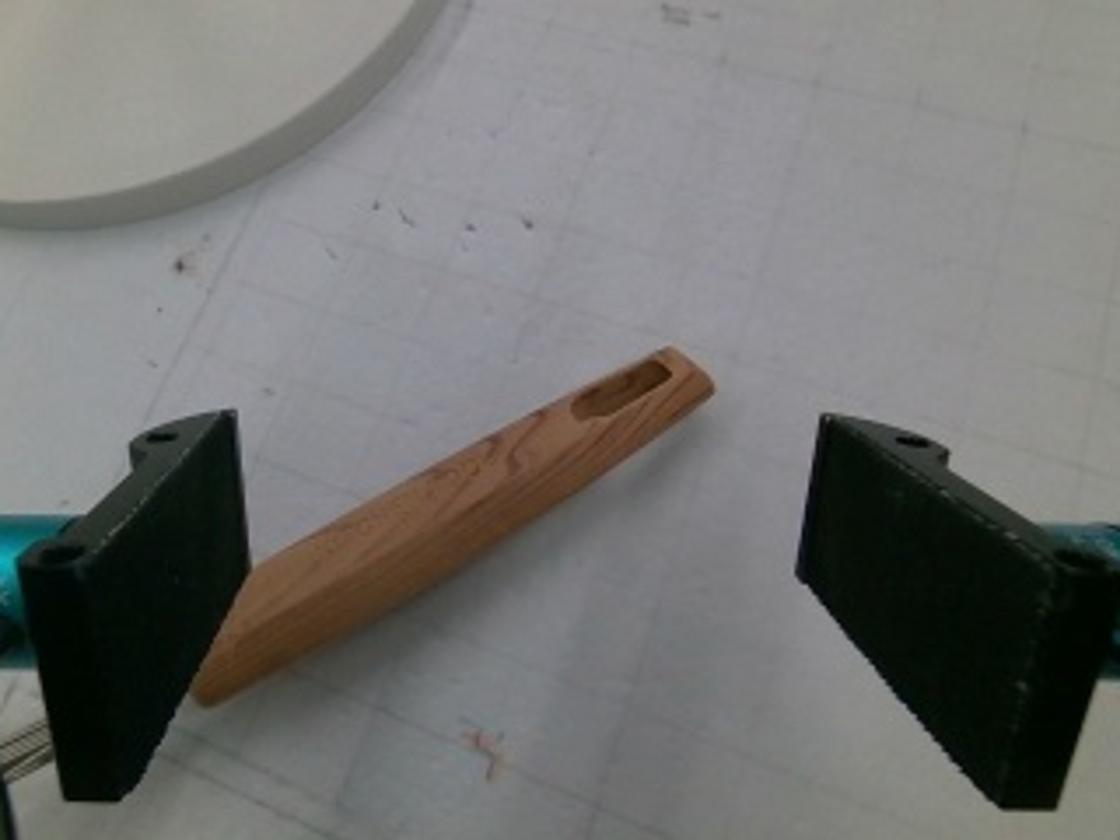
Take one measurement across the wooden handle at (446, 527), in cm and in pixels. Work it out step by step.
Physical size ≈ 1.9 cm
Edge pixels: (417, 477), (466, 562)
Size in pixels = √((466 - 417)² + (562 - 477)²) = 98 px
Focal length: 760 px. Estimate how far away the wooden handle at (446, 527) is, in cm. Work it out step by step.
Depth = focal length × physical size / size in pixels = 760 × 1.9 / 98 = 14.7 cm
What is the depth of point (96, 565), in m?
0.068
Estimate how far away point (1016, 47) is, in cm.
18.8
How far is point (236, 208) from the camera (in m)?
0.197
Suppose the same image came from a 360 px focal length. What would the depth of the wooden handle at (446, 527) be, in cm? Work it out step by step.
Depth = focal length × physical size / size in pixels = 360 × 1.9 / 98 = 7.0 cm
